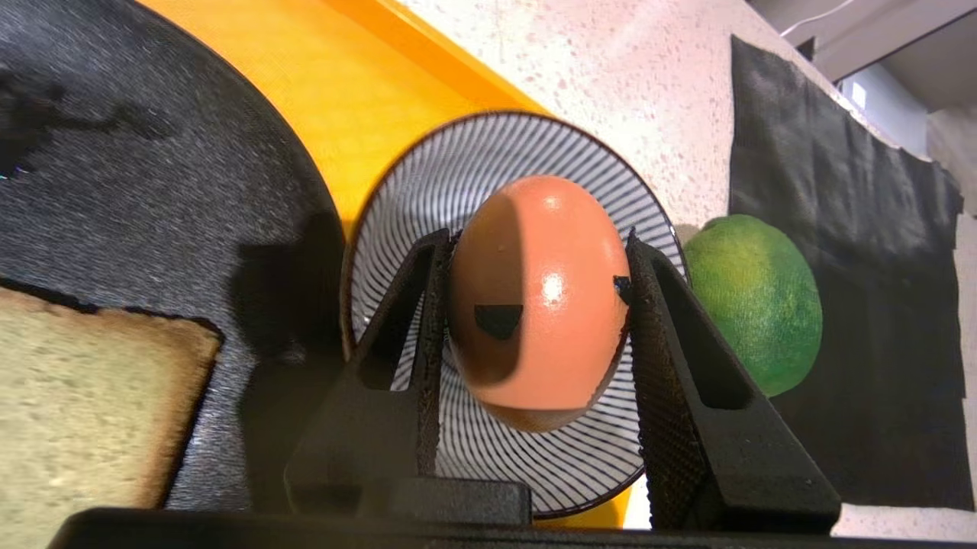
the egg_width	1.4 inches
